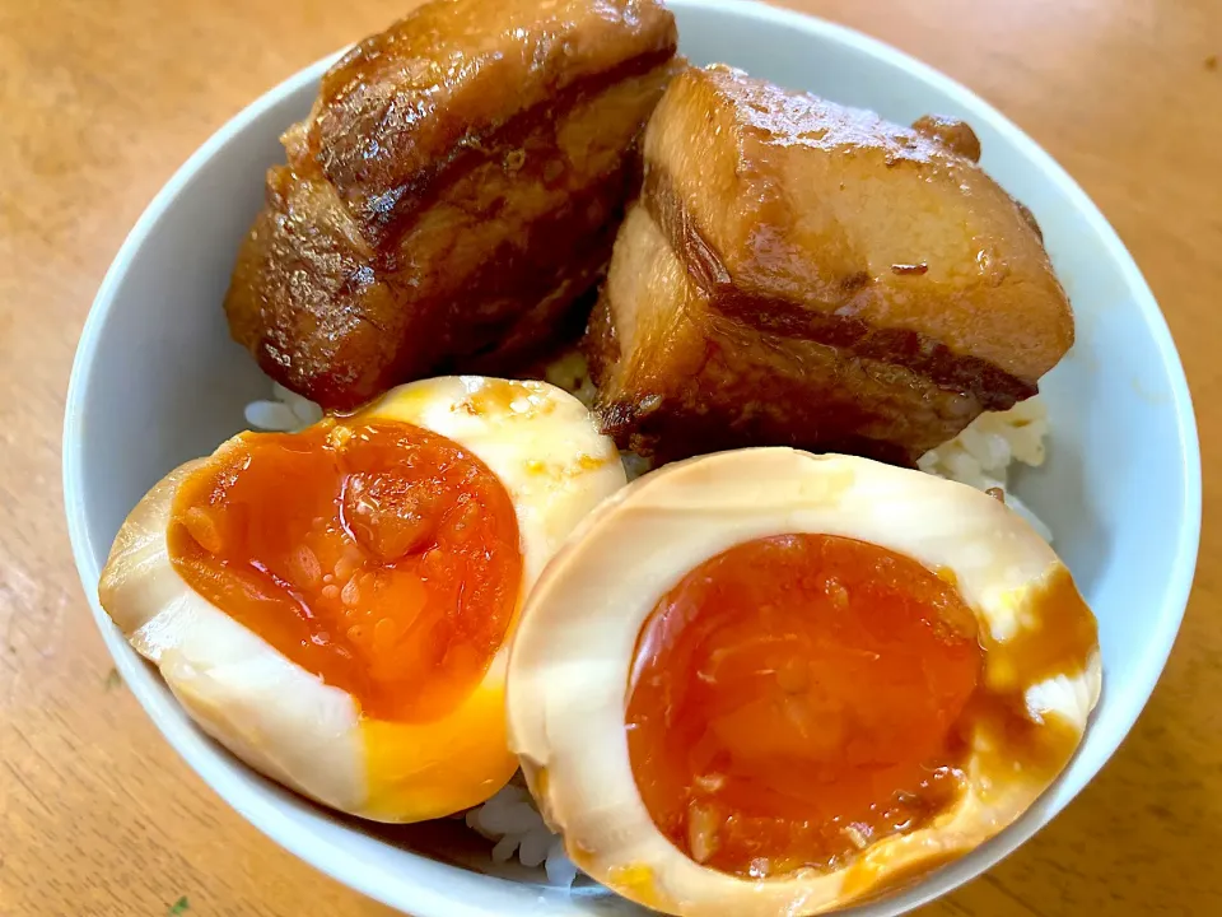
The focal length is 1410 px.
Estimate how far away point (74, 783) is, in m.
0.162
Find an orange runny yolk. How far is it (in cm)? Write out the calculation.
Location: (357, 558)
Opposite edges: (183, 484), (509, 622)
Size in the image = √((509 - 183)² + (622 - 484)²) = 354 px
Physical size ≈ 3.5 cm
Depth = focal length · physical size / size in the image = 1410 · 3.5 / 354 = 13.9 cm
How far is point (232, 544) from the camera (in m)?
0.138
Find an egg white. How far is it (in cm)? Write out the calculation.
Location: (323, 712)
Opposite edges: (213, 735), (598, 433)
Size in the image = √((598 - 213)² + (735 - 433)²) = 489 px
Physical size ≈ 4.6 cm
Depth = focal length · physical size / size in the image = 1410 · 4.6 / 489 = 13.3 cm
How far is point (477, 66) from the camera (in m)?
0.143
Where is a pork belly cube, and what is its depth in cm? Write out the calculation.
Location: (817, 280)
Opposite edges: (611, 269), (1066, 299)
Size in the image = √((1066 - 611)² + (299 - 269)²) = 456 px
Physical size ≈ 4.6 cm
Depth = focal length · physical size / size in the image = 1410 · 4.6 / 456 = 14.2 cm
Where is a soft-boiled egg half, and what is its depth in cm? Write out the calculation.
Location: (363, 587)
Opposite edges: (183, 706), (596, 427)
Size in the image = √((596 - 183)² + (706 - 427)²) = 498 px
Physical size ≈ 4.8 cm
Depth = focal length · physical size / size in the image = 1410 · 4.8 / 498 = 13.6 cm
